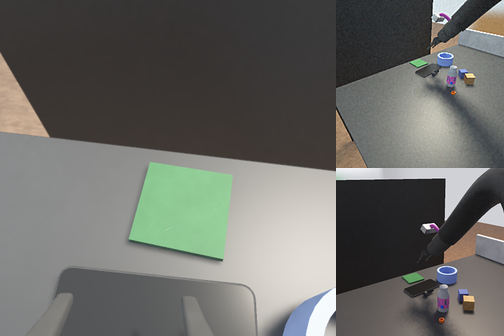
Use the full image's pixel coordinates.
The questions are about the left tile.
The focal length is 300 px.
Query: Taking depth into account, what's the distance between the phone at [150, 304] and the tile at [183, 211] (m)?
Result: 0.081 meters
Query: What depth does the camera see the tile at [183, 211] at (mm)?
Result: 270 millimeters
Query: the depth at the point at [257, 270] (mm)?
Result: 250 millimeters
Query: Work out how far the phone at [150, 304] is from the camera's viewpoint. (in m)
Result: 0.230 meters
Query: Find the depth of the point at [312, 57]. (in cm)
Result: 59.0 centimeters
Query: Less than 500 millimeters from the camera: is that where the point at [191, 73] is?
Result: Nope
